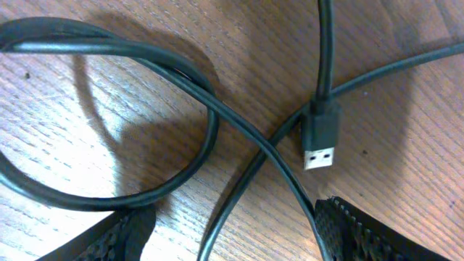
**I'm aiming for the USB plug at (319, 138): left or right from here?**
Right, judging by the image.

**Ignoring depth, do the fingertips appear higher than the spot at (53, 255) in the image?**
Yes.

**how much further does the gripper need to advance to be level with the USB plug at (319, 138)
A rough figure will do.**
It's 1 centimeter.

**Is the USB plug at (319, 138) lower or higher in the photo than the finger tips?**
In the photo, the USB plug at (319, 138) appears higher than the finger tips.

